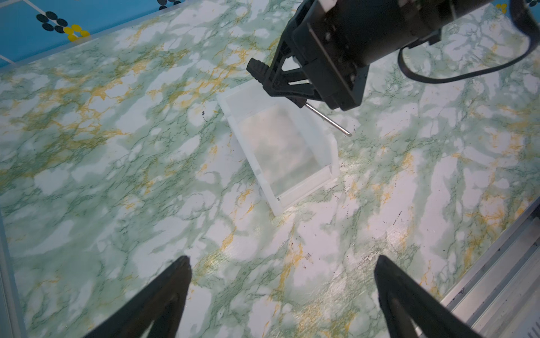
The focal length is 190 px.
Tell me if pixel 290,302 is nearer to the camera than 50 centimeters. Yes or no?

yes

